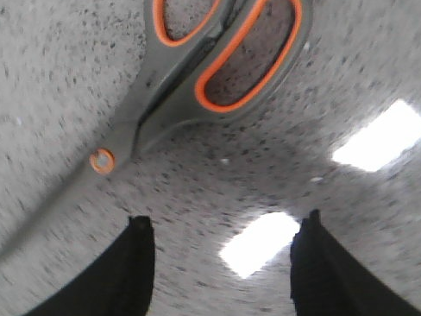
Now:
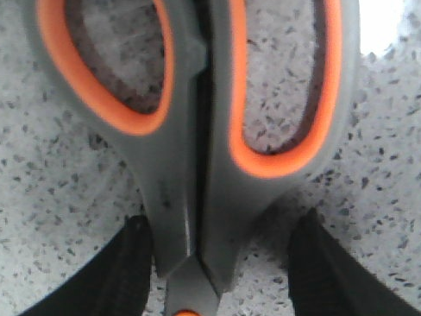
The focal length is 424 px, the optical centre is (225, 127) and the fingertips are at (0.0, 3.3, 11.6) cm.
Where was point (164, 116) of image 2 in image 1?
[179, 44]
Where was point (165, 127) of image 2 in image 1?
[176, 49]
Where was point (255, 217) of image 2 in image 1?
[182, 124]
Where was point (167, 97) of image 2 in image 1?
[188, 38]
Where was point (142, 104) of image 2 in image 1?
[174, 36]
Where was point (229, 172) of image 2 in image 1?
[187, 90]
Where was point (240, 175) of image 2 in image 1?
[192, 96]
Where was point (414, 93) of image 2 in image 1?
[295, 123]
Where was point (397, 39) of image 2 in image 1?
[303, 94]
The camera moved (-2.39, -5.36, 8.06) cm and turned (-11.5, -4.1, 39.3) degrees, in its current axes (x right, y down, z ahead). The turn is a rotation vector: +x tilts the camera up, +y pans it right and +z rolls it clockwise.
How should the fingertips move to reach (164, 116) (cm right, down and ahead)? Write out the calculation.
In image 1: (179, 44)
Lens distortion: small
Without the rotation = (179, 44) rotated by (11.5, 4.1, -39.3) degrees = (133, 0)
Parallax in y = 0 - 116 = -116 px
Pixels from centre = 0 - 127 = -127 px
Depth = (focal length * move down - pixels from centre * move ahead) / parallax = (424 * (-5.36) - (-127) * 8.06) / (-116) = (-2272.64 - (-1023.62)) / (-116) = -1249.02 / (-116) = 10.8 cm
Right of the camera = (x - centre x) * depth / focal length = (164 - 225) * 10.8 / 424 = -1.6 cm
Down from the camera = (y - centre y) * depth / focal length = (116 - 127) * 10.8 / 424 = -0.3 cm
Offset = (right, down, depth) - fingertips = (-1.6, -0.3, 10.8) - (0.0, 3.3, 11.6) = (-1.6, -3.6, -0.8) cm
If I closed now, would that point be between the fingertips? no
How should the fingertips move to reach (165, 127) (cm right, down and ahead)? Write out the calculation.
In image 1: (176, 49)
Lens distortion: small
Without the rotation = (176, 49) rotated by (11.5, 4.1, -39.3) degrees = (134, 6)
Parallax in y = 6 - 127 = -121 px
Pixels from centre = 6 - 127 = -121 px
Depth = (focal length * move down - pixels from centre * move ahead) / parallax = (424 * (-5.36) - (-121) * 8.06) / (-121) = (-2272.64 - (-975.26)) / (-121) = -1297.38 / (-121) = 10.7 cm
Right of the camera = (x - centre x) * depth / focal length = (165 - 225) * 10.7 / 424 = -1.5 cm
Down from the camera = (y - centre y) * depth / focal length = (127 - 127) * 10.7 / 424 = 0.0 cm
Offset = (right, down, depth) - fingertips = (-1.5, 0.0, 10.7) - (0.0, 3.3, 11.6) = (-1.5, -3.3, -0.9) cm
If I closed now, would that point be between the fingertips? no
